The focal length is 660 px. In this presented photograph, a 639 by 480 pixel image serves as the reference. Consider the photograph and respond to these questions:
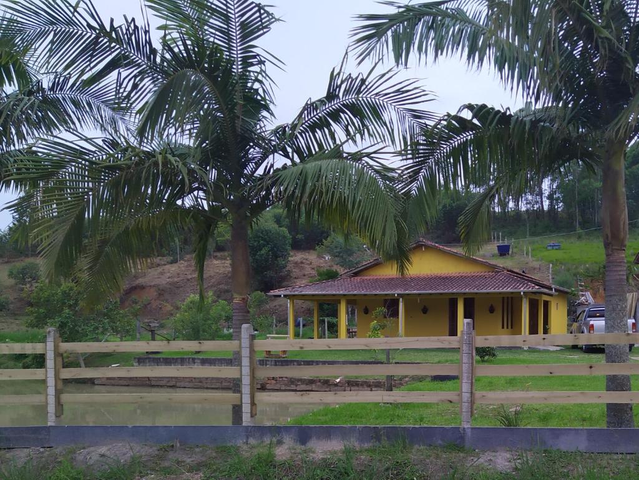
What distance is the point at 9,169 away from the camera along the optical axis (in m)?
8.11

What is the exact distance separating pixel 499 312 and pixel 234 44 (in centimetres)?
2096

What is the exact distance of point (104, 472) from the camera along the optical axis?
6.55 meters

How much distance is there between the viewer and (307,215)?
26.4 ft

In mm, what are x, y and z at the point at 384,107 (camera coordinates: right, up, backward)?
(783, 1600, -7980)

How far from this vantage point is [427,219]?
802 centimetres

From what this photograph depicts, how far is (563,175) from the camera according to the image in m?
8.75

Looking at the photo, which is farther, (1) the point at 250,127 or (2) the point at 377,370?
(1) the point at 250,127

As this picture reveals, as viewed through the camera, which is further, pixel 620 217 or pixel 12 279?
pixel 12 279

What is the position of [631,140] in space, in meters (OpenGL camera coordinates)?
(3.36, 1.07, -7.09)

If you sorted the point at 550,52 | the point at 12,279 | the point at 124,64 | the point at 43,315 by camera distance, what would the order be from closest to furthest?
the point at 550,52, the point at 124,64, the point at 43,315, the point at 12,279

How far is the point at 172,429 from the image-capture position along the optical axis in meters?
7.04

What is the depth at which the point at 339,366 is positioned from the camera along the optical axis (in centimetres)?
773

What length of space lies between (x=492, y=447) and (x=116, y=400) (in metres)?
4.04

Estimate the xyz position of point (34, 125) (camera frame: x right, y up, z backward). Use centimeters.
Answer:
(-406, 162, -938)

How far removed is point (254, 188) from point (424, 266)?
763 inches

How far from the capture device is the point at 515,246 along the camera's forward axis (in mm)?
60219

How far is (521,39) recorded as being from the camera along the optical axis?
6512mm

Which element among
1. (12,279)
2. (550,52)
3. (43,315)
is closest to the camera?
(550,52)

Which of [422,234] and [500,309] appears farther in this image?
[500,309]

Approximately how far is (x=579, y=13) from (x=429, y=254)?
803 inches

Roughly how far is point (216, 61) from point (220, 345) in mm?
3164

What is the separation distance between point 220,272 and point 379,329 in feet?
118
